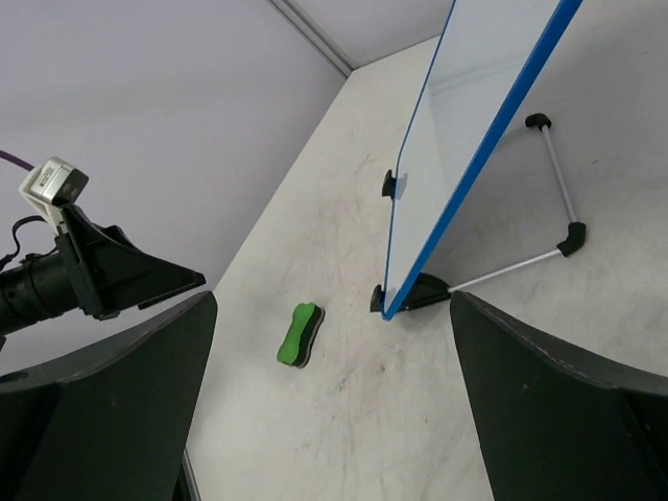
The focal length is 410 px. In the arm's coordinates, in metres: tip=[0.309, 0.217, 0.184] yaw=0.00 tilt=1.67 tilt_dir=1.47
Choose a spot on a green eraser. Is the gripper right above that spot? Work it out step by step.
Green eraser: pixel (293, 354)
Going straight down, the gripper lands at: (549, 443)
Error right in the picture ≈ -0.216 m
Error up in the picture ≈ 0.154 m
Picture right, in the arm's axes = (cos(yaw), sin(yaw)) = (cos(0.00), sin(0.00)) = (1.000, 0.000)
Picture up, in the arm's axes = (-sin(yaw), cos(yaw)) = (0.000, 1.000)
Move = error right * picture right + error up * picture up = -0.216 * (1.000, 0.000) + 0.154 * (0.000, 1.000) = (-0.216, 0.154) m
Target = tip + move = (0.309, 0.217) + (-0.216, 0.154) = (0.093, 0.371) m
Distance to move = sqrt((-0.216)^2 + 0.154^2) = 0.265 m
Lined up (within 0.02 m)? 0.265 >= 0.02, so no
